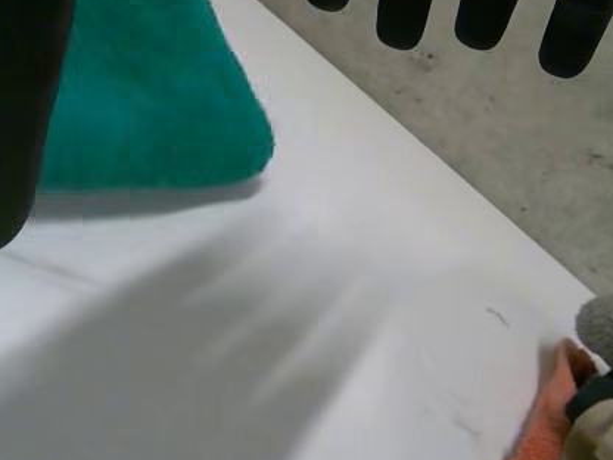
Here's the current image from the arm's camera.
> Relative to point (80,230), how far back does point (475,100) sit, in cm? Number only.
37.6
> From where the camera is, is point (180,376) the more distant one compared to the orange cloth at (540,445)?
no
> Find the distance between point (513,72) and the camera. [cm] Number only.
60.0
